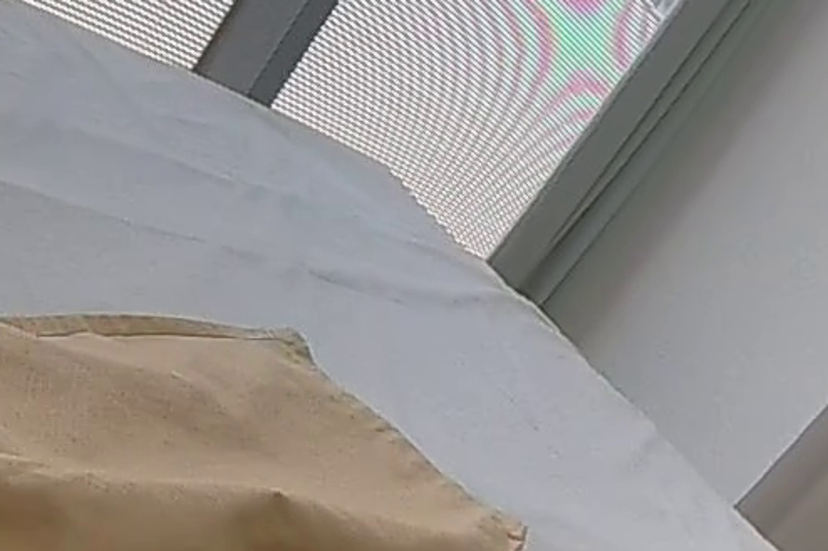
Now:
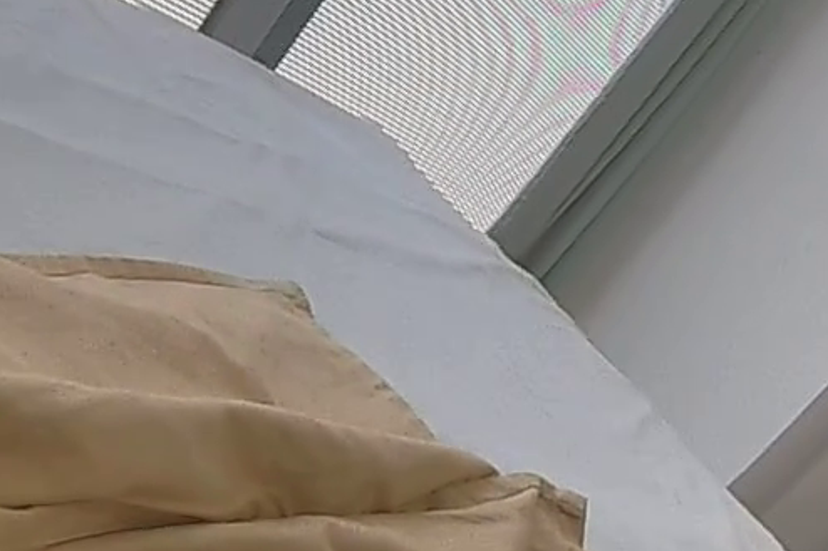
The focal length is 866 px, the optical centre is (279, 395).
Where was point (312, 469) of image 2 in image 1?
[305, 534]
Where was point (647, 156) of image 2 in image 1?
[646, 172]
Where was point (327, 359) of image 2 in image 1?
[326, 405]
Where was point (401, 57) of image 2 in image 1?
[398, 82]
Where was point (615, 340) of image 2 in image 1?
[620, 359]
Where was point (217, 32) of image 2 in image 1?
[213, 68]
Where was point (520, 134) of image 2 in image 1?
[518, 155]
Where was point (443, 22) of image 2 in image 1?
[437, 48]
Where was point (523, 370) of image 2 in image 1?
[525, 399]
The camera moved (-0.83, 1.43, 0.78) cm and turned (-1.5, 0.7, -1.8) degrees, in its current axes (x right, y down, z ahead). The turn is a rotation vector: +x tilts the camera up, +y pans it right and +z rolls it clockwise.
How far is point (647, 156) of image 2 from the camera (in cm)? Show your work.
In image 1: (646, 172)
Lens distortion: too large to triangulate
Estimated depth ≈ 205.9 cm
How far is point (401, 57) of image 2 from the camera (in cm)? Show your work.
In image 1: (398, 82)
Lens distortion: too large to triangulate
Estimated depth ≈ 169.2 cm
